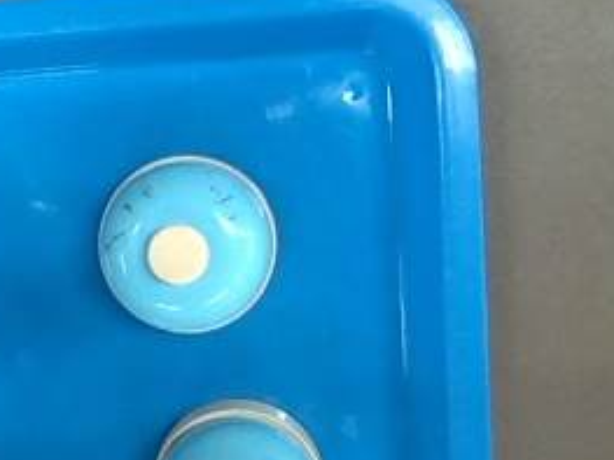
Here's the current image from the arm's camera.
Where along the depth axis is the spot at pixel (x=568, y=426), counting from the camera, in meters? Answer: 0.348
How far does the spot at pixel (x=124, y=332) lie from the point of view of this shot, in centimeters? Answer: 33.6
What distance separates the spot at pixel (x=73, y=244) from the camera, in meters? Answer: 0.333
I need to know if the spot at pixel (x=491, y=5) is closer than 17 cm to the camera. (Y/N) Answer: N.
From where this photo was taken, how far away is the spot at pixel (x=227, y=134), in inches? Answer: 13.1
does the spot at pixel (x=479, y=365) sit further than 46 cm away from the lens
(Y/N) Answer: N.
